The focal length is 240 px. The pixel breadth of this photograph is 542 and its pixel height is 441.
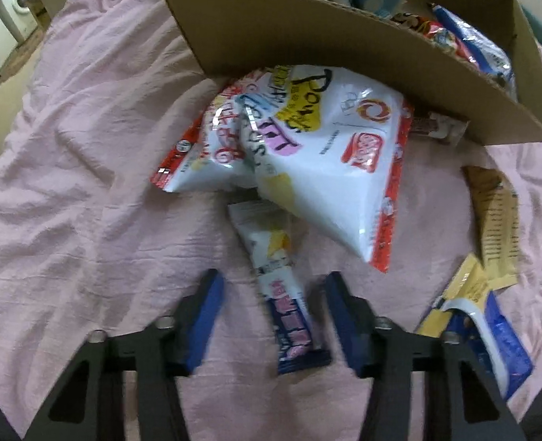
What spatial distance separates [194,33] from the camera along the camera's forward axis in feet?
0.314

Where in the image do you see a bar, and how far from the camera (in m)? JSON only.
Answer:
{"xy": [283, 288], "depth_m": 0.105}

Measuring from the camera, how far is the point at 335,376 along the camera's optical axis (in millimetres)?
103

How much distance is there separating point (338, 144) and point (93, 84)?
19.1 centimetres

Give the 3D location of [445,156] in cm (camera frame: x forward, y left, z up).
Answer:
(14.4, -13.1, 4.7)

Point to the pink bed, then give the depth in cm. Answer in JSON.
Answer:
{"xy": [74, 181], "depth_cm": 11.5}

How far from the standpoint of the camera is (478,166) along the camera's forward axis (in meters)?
0.147

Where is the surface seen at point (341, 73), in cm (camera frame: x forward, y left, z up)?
(10.0, -3.4, 7.1)

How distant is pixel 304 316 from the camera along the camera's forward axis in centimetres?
10.1

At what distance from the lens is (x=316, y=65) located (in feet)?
0.370

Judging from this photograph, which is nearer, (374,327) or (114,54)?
(374,327)

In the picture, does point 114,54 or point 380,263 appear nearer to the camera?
point 380,263

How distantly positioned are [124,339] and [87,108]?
0.152m

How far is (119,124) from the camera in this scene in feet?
0.399

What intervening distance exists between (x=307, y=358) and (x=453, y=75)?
0.514ft

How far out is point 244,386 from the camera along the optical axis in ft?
0.324

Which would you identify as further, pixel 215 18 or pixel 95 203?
pixel 95 203

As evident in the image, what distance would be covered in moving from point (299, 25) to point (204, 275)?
12.2 centimetres

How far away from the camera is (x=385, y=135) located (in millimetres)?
87
